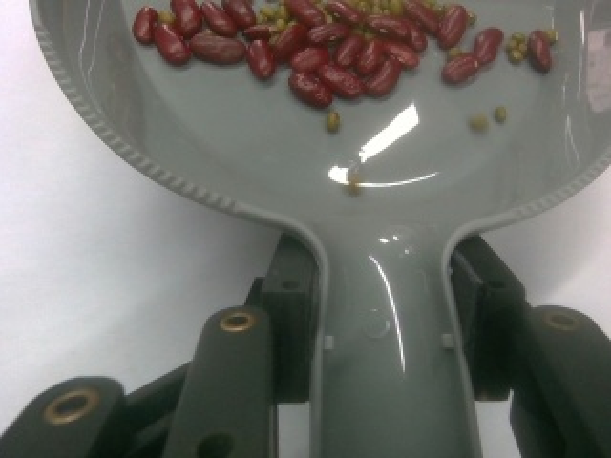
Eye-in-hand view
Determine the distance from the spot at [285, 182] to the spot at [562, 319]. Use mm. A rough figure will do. 84 mm
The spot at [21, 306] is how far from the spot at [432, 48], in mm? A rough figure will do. 168 mm
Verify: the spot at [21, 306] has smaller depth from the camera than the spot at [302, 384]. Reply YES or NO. NO
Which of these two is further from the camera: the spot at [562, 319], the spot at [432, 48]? the spot at [432, 48]
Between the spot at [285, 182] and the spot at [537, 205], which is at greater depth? the spot at [285, 182]
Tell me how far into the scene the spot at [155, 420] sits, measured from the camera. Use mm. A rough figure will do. 66 mm
